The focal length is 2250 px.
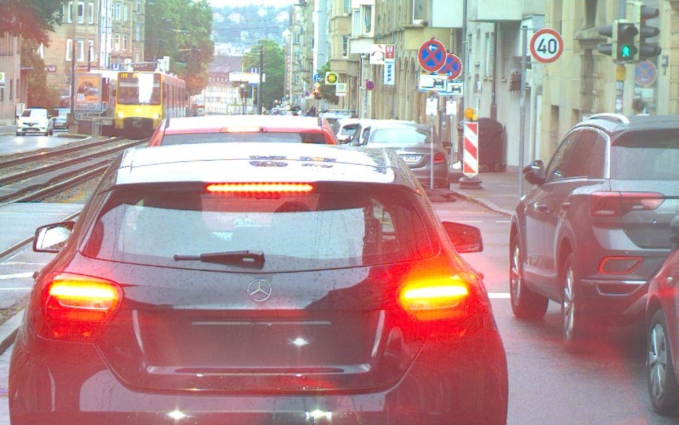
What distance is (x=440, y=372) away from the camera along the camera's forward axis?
7.59 metres

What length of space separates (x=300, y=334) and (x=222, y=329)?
261 mm

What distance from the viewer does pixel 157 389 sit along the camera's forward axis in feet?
24.8

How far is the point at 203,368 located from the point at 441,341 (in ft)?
2.67

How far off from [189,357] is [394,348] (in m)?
0.69

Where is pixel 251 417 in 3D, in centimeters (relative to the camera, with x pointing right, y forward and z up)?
(-29, 754, -68)

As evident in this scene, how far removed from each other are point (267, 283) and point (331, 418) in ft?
1.64

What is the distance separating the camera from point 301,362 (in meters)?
7.61

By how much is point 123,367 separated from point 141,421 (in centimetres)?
20

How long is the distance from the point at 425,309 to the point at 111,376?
1090 millimetres

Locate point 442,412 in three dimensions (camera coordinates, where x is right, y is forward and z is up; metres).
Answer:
(0.35, 7.63, -0.67)

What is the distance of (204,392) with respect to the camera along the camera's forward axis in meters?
7.49

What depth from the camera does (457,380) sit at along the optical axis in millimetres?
7638

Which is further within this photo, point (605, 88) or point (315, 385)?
point (605, 88)

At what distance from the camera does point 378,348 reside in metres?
7.62

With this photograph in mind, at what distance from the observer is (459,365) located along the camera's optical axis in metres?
7.59

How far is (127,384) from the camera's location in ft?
24.9

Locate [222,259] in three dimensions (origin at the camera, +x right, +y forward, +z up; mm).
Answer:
(-396, 7606, -158)

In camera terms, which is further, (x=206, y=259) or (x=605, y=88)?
(x=605, y=88)

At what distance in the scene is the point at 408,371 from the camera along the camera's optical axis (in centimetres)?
758

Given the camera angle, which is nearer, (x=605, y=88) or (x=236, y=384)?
(x=236, y=384)
